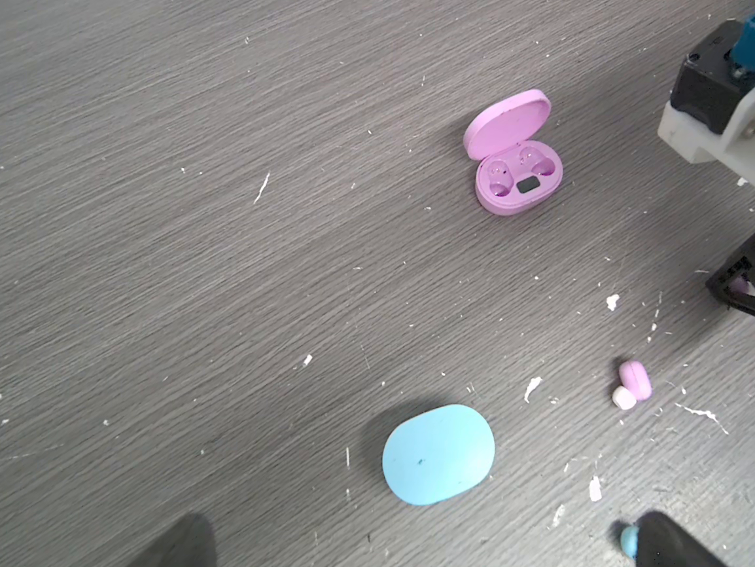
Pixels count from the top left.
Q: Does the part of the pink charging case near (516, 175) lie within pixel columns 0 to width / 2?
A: No
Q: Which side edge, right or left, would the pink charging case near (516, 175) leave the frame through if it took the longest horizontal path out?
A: Left
